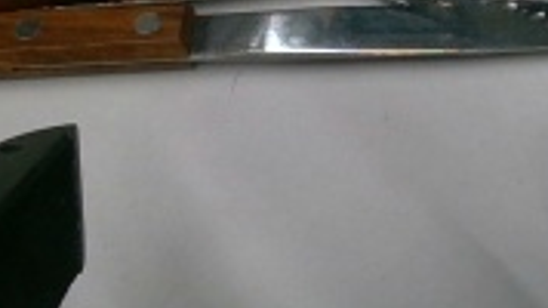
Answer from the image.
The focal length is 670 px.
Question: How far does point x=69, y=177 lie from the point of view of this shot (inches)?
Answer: Maybe 3.6in.

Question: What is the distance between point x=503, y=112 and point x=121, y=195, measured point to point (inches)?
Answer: 3.1in

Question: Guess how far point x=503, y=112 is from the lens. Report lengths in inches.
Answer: 5.2in or so.

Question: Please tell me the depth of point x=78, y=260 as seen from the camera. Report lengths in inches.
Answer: Maybe 3.7in.

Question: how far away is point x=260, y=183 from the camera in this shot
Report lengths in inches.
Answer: Somewhere near 5.1in.

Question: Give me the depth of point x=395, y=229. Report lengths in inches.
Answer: Depth: 4.8in.

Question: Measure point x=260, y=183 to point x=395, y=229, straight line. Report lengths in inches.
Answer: The distance is about 1.1in.

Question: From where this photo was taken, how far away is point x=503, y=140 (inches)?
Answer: Approximately 5.1in.

